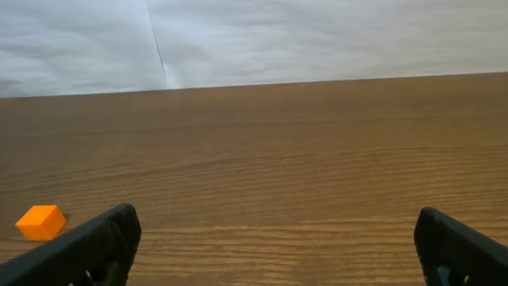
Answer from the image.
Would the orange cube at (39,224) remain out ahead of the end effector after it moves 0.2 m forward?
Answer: no
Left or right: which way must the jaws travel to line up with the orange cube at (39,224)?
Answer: left
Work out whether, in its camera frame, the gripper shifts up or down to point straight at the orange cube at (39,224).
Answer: down
